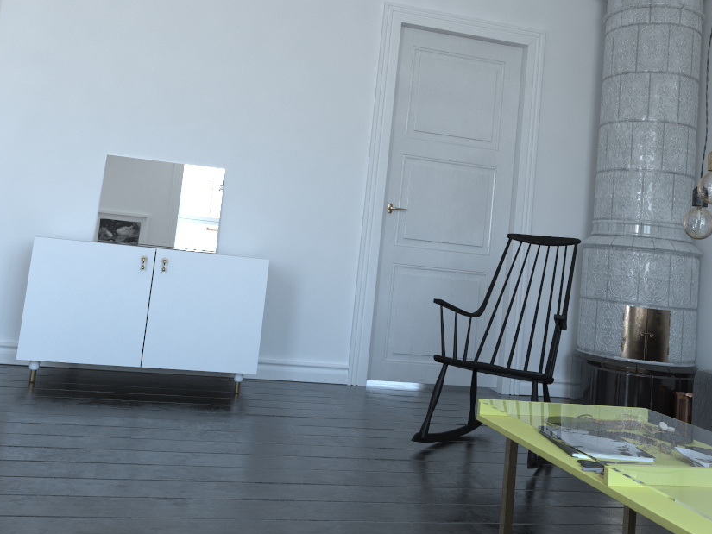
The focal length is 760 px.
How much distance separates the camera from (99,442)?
9.88 ft

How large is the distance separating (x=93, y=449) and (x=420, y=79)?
3148 mm

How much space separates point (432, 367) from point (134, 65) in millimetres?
2682

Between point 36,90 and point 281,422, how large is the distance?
2.40m

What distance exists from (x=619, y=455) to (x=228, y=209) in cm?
526

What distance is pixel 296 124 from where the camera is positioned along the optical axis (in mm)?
4721

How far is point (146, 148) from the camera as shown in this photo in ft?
14.8

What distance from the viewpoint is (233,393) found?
4.20 meters

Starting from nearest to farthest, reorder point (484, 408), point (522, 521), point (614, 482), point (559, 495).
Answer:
point (614, 482)
point (484, 408)
point (522, 521)
point (559, 495)

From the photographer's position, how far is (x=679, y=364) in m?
4.68

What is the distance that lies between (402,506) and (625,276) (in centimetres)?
264

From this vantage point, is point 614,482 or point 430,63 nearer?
point 614,482

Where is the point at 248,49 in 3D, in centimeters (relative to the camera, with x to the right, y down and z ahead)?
(-68, -135, 462)

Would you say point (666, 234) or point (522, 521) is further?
point (666, 234)

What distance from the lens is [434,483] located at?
2941 millimetres

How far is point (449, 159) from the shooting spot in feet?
16.6

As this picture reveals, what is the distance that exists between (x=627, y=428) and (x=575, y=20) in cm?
451

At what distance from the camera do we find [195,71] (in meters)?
4.55

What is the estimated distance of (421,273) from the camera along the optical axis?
5.04 meters

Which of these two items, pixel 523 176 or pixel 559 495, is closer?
pixel 559 495

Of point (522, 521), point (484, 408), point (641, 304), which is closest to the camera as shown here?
point (484, 408)

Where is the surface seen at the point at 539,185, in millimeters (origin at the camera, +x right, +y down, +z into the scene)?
(1256, -560, 5172)

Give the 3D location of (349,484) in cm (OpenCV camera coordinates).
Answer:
(-2, 76, 282)
